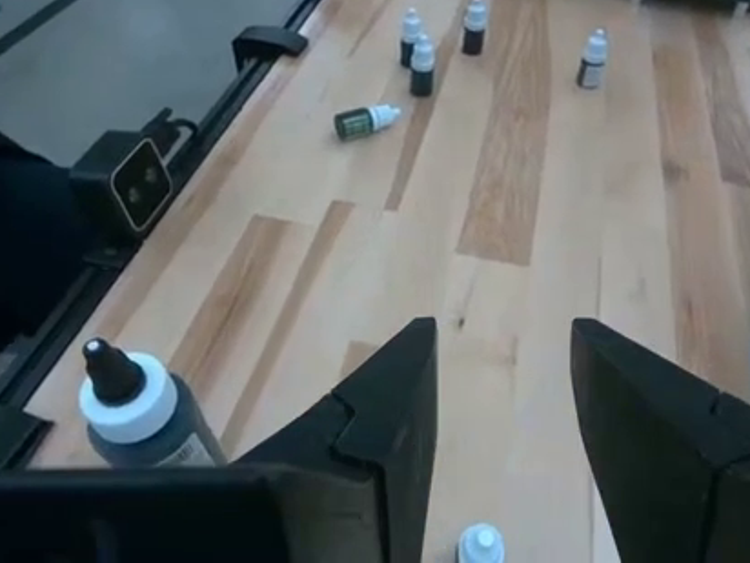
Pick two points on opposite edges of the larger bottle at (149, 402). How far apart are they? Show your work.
True size ≈ 3.7 cm
Endpoints: (79, 404), (195, 401)
Size in pixels = √((195 − 79)² + (404 − 401)²) = 116 px
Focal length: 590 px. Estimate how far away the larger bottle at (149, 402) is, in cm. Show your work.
Depth = focal length × true size / size in pixels = 590 × 3.7 / 116 = 18.8 cm
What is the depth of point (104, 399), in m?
0.187
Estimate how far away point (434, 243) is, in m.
0.372
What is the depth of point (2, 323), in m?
0.633
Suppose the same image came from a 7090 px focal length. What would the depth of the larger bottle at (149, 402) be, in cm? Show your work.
Depth = focal length × true size / size in pixels = 7090 × 3.7 / 116 = 226.1 cm
